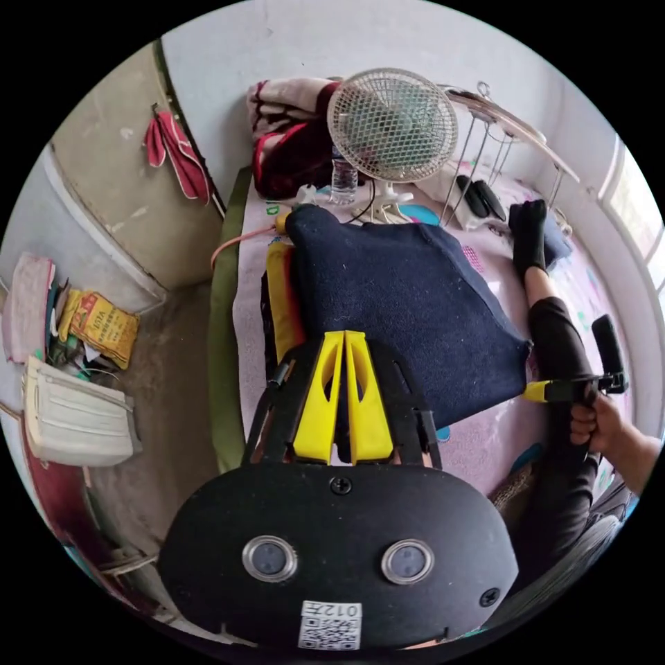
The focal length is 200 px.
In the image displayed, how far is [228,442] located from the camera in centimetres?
26.7

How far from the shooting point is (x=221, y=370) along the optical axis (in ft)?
1.031

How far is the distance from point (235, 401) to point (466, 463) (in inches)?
16.36

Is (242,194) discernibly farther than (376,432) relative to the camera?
Yes

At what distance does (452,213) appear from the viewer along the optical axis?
1.552 feet

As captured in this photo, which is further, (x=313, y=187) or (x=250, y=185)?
(x=250, y=185)

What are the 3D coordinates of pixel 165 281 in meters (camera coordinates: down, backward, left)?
(-0.482, -1.270, 1.490)

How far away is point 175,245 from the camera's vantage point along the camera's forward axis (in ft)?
3.276

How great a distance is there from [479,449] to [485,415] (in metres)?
0.064

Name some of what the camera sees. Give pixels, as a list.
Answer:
- wire-legged stand (512, 129)
- red blanket (291, 148)
- water bottle (343, 181)
- folded dark navy-black shirt (405, 304)
- table fan (392, 125)

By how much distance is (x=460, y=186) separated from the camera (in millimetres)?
408

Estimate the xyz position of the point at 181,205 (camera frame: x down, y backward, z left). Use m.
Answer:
(-0.761, -0.754, 0.897)

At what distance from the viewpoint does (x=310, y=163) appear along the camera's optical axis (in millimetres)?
487

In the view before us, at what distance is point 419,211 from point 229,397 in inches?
27.44

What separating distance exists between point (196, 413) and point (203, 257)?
111.5 centimetres

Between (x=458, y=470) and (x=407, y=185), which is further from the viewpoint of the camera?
(x=407, y=185)

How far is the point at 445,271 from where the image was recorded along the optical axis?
9.24 inches

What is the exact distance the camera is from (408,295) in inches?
8.27
